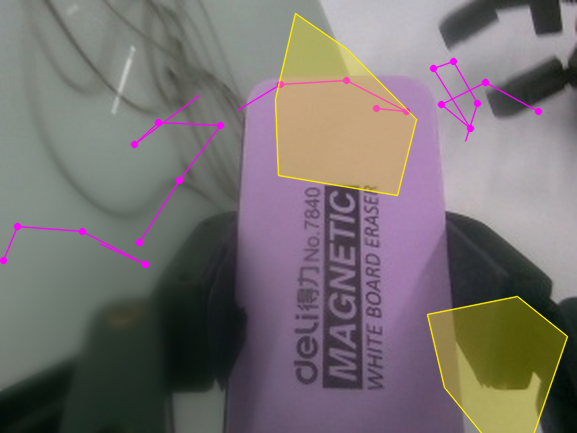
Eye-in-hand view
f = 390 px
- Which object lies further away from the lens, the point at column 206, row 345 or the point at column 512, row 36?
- The point at column 512, row 36.
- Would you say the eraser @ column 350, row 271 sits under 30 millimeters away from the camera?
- No.
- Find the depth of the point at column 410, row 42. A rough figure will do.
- 391 millimeters.
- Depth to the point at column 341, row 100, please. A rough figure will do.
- 91 millimeters.
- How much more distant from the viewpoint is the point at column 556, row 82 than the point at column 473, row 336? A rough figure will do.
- 150 millimeters.
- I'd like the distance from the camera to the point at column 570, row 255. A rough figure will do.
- 232 millimeters.
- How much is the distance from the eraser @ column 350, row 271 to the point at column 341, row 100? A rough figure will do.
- 40 millimeters.
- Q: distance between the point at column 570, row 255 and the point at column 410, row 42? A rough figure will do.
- 260 millimeters.
